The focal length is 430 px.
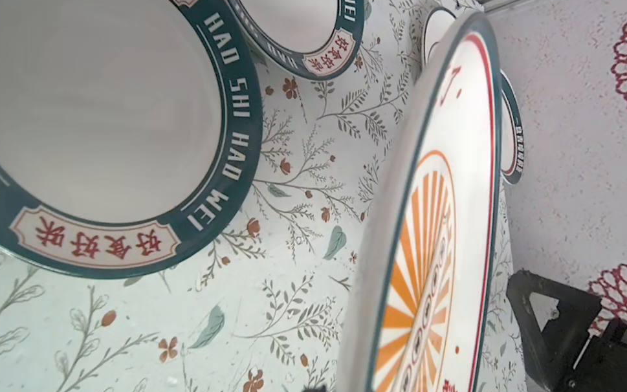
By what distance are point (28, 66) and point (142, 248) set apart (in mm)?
98

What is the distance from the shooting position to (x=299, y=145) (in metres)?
0.346

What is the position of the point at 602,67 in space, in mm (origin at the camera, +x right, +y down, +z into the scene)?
(469, -197, 665)

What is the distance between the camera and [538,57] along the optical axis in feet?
2.390

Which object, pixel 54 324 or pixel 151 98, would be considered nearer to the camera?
pixel 54 324

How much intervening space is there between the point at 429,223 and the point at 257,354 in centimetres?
18.0

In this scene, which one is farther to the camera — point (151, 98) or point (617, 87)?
point (617, 87)

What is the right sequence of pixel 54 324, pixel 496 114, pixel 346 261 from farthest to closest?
pixel 346 261, pixel 54 324, pixel 496 114

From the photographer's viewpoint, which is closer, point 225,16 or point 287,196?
point 225,16

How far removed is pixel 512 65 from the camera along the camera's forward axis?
75.8cm

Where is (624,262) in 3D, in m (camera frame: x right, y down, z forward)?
(0.482, 0.095, 0.654)

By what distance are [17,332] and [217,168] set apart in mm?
125

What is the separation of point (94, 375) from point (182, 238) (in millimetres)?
73

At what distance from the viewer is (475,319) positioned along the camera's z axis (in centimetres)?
22.0

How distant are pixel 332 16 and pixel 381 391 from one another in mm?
322

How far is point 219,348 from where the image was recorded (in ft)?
0.913

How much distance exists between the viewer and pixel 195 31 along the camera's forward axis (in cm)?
27.5

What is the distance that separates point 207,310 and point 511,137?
0.623m

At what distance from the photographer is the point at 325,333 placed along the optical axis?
34.8cm

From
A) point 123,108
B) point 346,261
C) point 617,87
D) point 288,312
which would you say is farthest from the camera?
point 617,87

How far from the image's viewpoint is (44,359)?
210 millimetres

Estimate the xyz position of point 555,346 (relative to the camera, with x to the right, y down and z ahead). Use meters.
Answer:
(0.156, 0.090, 0.277)

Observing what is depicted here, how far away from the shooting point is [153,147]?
252mm
